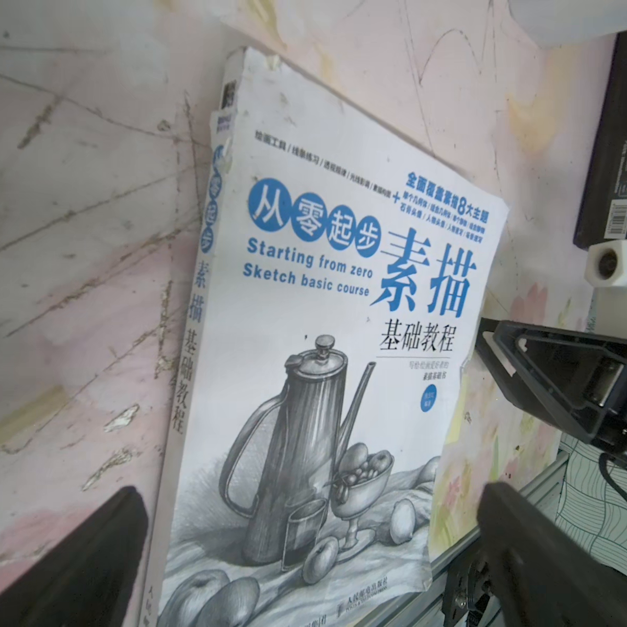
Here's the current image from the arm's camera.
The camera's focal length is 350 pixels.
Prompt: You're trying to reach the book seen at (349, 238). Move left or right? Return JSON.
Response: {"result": "right"}

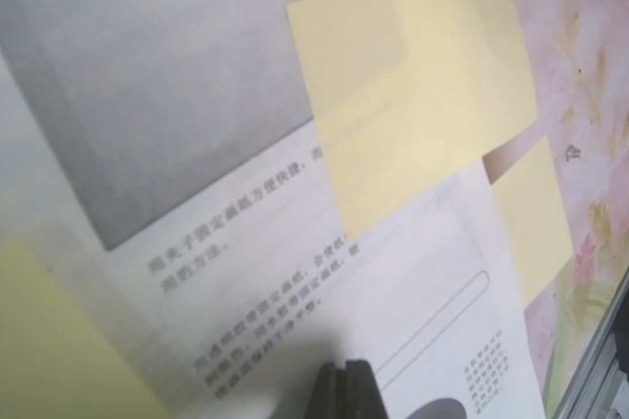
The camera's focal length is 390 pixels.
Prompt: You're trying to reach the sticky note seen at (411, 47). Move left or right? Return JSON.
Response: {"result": "right"}

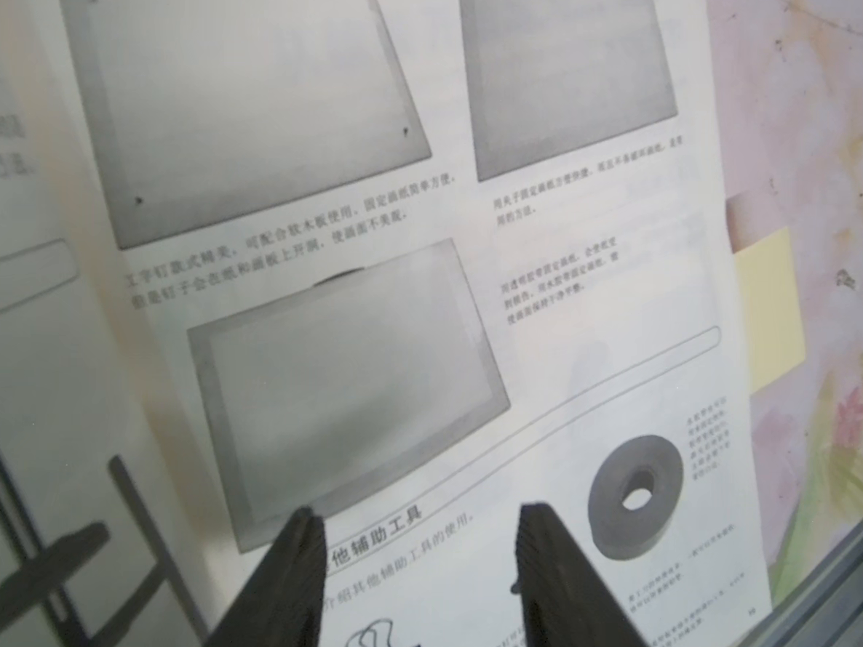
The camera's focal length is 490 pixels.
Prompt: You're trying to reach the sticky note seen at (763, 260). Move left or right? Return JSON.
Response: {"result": "right"}

